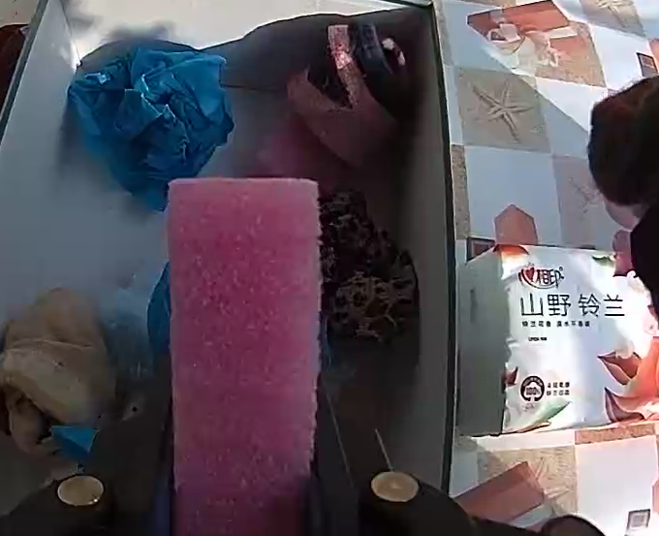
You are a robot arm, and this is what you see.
(1) The beige cloth at pixel column 49, row 365 nearer to the lens than point column 156, row 201? Reply YES or NO.
Solution: YES
(2) The pink sponge at pixel column 245, row 361 nearer to the lens than the crumpled blue bag at pixel column 151, row 118? Reply YES or NO.
Solution: YES
(3) Point column 499, row 198 nearer to the lens than the white box at pixel column 1, row 186? Reply YES or NO.
Solution: NO
(4) Point column 275, row 86 nearer to the lens than point column 491, row 513? Reply YES or NO.
Solution: NO
(5) Point column 79, row 338 nearer to the lens than point column 362, row 521? Reply YES or NO.
Solution: NO
(6) The tissue pack at pixel column 558, row 341 nearer to the lens than point column 453, row 45? Reply YES or NO.
Solution: YES
(7) What is the distance between the camera and the spotted cloth at pixel column 369, row 283, in millimeters? No need to be exact. Answer in a sentence.
Solution: Its depth is about 280 millimeters.
(8) How much distance lies between the pink sponge at pixel column 245, row 361 and the beige cloth at pixel column 49, row 365, point to point, in millimeters? No need to be exact. Tell me briefly.
Solution: 187 millimeters or so.
